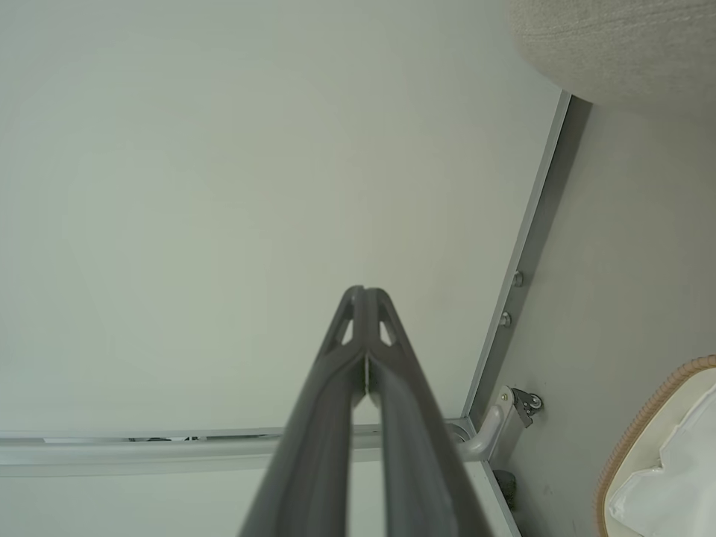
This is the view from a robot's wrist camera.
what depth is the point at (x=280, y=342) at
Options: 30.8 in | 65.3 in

30.8 in

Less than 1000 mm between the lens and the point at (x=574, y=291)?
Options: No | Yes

Yes

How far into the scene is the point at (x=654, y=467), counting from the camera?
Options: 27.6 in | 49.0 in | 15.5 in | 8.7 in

15.5 in

